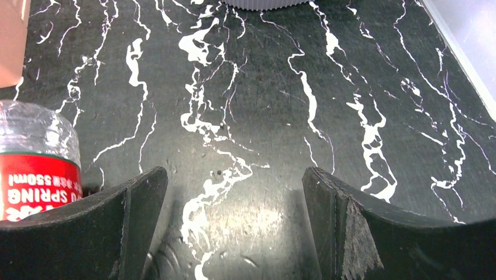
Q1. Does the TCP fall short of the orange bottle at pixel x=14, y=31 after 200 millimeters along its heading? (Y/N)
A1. N.

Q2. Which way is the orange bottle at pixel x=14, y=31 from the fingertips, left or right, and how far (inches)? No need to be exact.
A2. Roughly 7 inches to the left.

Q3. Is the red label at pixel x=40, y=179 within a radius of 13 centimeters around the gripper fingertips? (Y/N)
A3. Y.

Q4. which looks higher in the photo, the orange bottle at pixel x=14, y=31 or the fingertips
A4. The orange bottle at pixel x=14, y=31 is higher in the photo.

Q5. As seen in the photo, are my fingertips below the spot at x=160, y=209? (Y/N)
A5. N.

